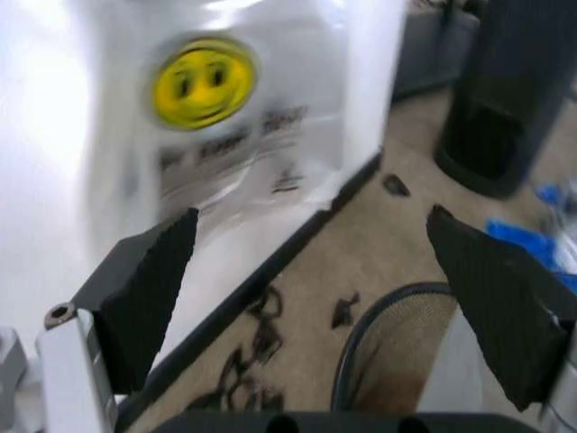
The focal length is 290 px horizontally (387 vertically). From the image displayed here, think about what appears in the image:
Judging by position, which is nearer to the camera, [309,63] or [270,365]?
[309,63]

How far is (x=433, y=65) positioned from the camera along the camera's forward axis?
1060mm

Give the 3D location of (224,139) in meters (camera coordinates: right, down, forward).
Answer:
(-0.072, -0.067, 0.336)

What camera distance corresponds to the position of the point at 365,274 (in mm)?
624

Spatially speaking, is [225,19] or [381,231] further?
[381,231]

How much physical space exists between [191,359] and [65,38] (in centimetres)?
39.9

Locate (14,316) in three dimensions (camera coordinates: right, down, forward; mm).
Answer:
(-255, 69, 274)

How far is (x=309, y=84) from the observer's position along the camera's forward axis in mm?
345

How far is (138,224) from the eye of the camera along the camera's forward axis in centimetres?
30.8

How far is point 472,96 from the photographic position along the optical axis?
27.71 inches

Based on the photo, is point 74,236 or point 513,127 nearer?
point 74,236

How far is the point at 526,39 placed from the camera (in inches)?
23.32

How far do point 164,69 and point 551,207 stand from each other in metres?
0.885

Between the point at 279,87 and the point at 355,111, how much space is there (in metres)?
0.316

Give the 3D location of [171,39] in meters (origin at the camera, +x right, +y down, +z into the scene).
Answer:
(-0.108, -0.125, 0.274)

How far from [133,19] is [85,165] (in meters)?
0.108

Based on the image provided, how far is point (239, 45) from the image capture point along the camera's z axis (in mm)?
296

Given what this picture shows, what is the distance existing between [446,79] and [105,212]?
1.138m

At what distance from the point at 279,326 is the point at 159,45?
406 millimetres

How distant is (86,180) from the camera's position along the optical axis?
27.4cm

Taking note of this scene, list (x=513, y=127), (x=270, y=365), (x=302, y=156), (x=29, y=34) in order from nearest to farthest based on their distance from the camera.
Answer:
(x=29, y=34) → (x=302, y=156) → (x=270, y=365) → (x=513, y=127)

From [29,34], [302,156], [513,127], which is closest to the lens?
[29,34]

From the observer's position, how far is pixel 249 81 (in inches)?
12.51
